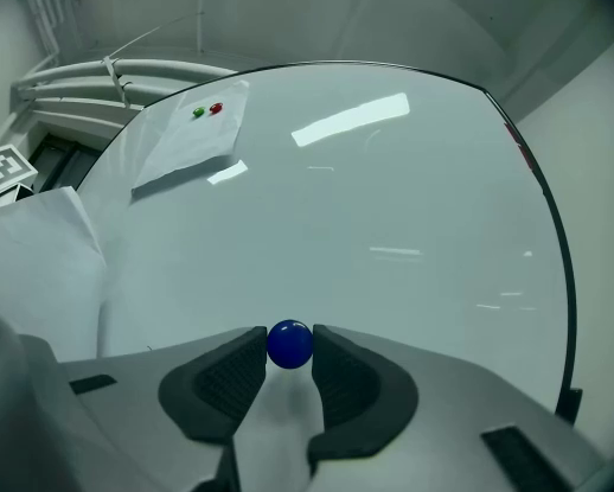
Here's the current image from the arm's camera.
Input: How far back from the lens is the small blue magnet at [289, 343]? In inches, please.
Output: 3.8 inches
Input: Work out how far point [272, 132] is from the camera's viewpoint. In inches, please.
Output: 8.5 inches
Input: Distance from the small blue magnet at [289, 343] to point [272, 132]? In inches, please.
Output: 9.7 inches
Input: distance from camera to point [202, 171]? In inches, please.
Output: 8.1 inches
